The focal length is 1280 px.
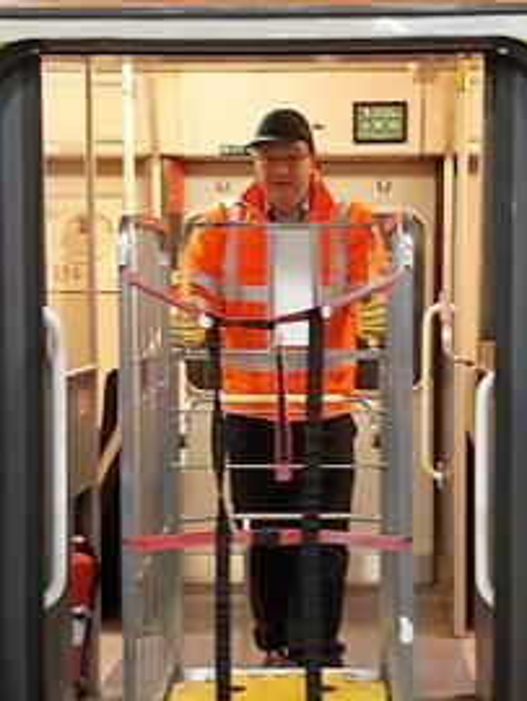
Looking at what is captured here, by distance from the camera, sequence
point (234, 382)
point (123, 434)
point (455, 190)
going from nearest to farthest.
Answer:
point (123, 434), point (234, 382), point (455, 190)

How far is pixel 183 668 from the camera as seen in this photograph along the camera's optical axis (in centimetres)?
359

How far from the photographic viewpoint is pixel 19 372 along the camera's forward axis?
3.26 meters

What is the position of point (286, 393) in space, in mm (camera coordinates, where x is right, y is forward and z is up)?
(65, 3495, -118)

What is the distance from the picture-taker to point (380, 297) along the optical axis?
3.57 metres

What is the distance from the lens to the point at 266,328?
3.39 metres

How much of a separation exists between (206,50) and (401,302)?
2.69ft

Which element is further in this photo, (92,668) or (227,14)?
(92,668)

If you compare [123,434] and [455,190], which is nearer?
[123,434]

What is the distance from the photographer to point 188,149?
598 cm

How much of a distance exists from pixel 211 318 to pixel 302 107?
3.10 meters

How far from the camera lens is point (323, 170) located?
6077mm

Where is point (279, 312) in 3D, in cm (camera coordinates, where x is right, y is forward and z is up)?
(4, 337, 10)

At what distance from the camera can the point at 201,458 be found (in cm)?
579

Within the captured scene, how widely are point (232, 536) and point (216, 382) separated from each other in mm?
368

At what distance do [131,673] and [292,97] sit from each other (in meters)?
3.64

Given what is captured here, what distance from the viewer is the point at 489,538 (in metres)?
3.29

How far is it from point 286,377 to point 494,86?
0.95 metres

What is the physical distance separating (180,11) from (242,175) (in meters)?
3.02

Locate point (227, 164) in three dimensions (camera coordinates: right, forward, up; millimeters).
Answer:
(-170, 6184, 884)

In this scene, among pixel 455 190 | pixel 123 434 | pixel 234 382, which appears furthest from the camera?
pixel 455 190

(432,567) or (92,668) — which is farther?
(432,567)

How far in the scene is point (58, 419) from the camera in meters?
3.33
